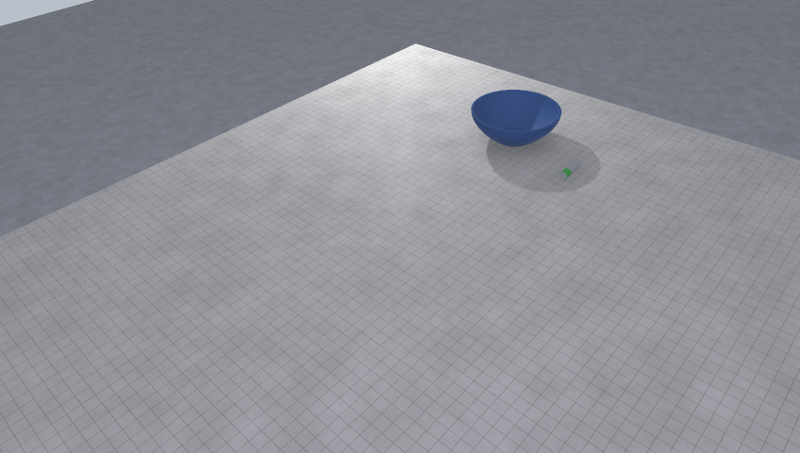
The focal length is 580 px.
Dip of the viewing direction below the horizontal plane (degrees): 39°
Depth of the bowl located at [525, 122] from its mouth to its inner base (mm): 54 mm
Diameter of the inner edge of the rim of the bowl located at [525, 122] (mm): 151 mm
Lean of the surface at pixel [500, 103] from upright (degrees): 33°
